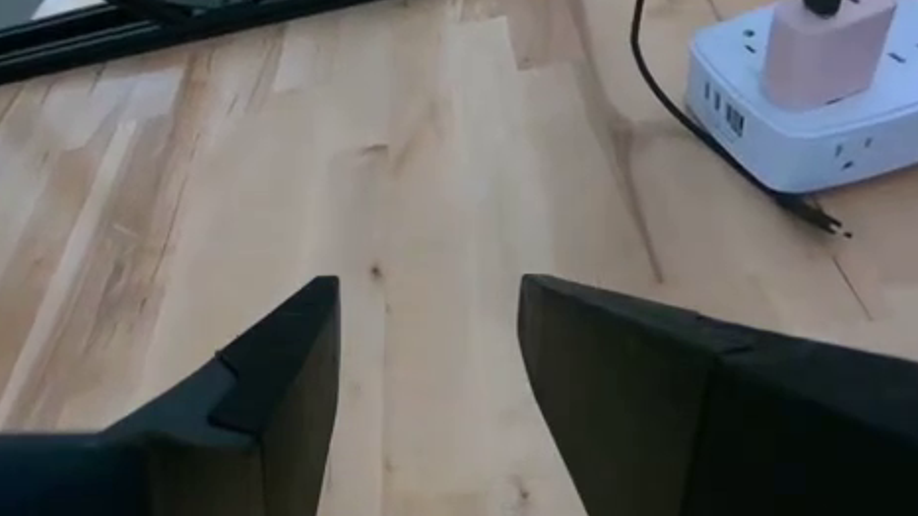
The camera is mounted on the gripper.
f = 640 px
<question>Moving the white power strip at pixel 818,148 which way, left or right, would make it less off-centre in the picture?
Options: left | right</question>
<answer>left</answer>
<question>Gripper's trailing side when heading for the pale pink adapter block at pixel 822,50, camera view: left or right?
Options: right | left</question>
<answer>left</answer>
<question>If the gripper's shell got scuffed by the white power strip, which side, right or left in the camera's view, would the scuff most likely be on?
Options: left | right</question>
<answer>right</answer>
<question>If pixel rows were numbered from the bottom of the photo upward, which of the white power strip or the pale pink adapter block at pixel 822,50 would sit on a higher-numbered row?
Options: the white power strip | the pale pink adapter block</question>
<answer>the pale pink adapter block</answer>
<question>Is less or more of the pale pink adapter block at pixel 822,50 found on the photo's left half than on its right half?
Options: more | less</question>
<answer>less</answer>
